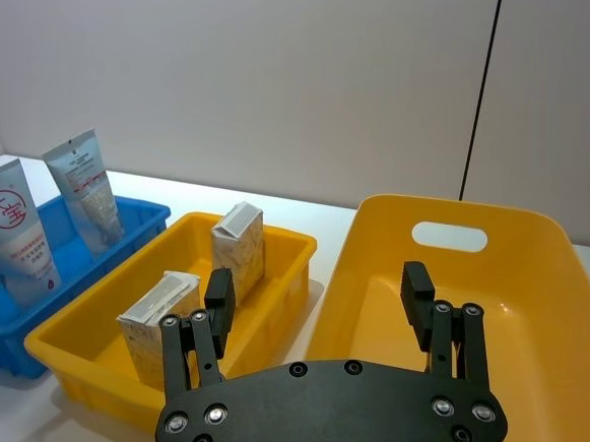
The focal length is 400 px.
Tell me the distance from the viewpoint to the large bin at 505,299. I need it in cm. 45.1 centimetres
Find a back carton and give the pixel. 237,245
